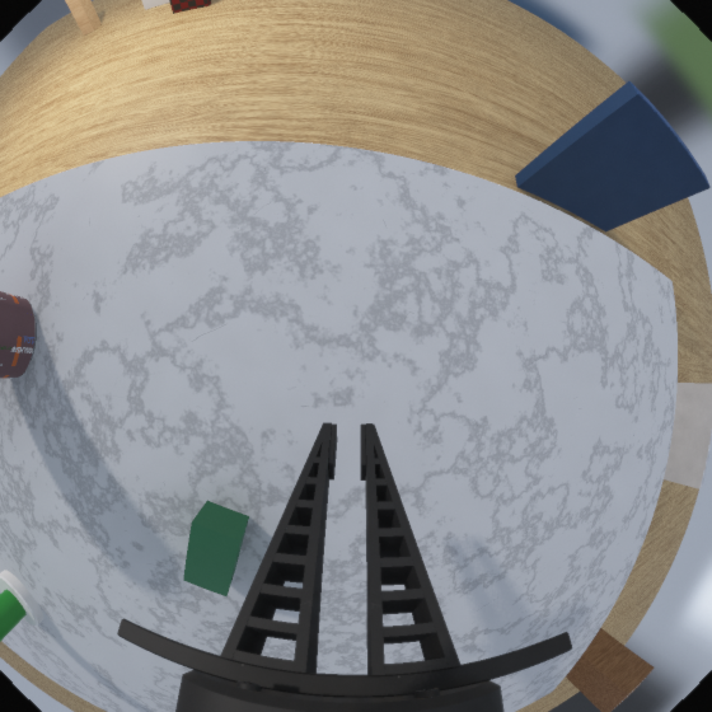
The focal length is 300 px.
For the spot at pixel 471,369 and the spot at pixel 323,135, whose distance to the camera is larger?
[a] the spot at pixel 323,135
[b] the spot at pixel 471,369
a

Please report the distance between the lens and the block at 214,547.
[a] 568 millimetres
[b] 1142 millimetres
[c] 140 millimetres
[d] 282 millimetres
c

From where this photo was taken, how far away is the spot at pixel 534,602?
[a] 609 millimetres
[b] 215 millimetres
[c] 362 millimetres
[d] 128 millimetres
b

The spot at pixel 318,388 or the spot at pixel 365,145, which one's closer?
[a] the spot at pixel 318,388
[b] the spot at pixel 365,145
a

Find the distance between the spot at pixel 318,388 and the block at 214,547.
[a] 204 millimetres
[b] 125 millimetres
b

